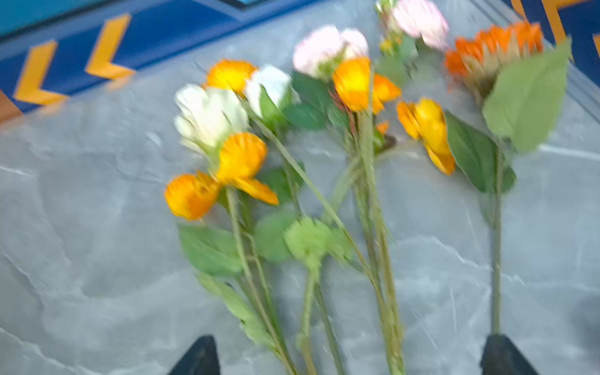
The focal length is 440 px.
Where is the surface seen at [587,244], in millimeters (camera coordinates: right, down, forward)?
(210, 39, 308)

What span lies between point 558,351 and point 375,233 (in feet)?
0.459

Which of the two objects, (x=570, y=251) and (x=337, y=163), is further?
(x=337, y=163)

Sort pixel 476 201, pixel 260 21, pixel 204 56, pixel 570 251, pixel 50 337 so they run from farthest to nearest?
pixel 260 21
pixel 204 56
pixel 50 337
pixel 476 201
pixel 570 251

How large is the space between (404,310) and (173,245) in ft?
0.643

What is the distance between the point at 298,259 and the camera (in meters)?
0.338

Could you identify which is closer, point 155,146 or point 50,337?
point 50,337

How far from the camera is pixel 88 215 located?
1.412ft

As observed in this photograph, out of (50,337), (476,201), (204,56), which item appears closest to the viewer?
(476,201)

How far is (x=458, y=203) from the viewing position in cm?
34.7

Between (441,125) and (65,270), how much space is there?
33.2 centimetres

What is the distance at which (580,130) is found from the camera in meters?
0.353

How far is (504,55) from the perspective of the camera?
336 mm

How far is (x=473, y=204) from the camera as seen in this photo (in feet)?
1.127

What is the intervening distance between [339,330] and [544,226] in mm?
168

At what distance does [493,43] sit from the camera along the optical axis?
1.099 feet

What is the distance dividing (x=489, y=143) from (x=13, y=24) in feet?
1.621

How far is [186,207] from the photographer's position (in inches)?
15.03

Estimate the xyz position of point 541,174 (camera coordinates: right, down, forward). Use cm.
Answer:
(19.9, -1.0, 34.1)

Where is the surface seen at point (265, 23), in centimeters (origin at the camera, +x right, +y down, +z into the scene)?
(-4.5, -20.4, 55.8)

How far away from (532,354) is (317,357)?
0.140 meters

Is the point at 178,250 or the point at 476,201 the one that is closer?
the point at 476,201

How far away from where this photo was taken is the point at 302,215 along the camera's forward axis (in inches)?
14.62
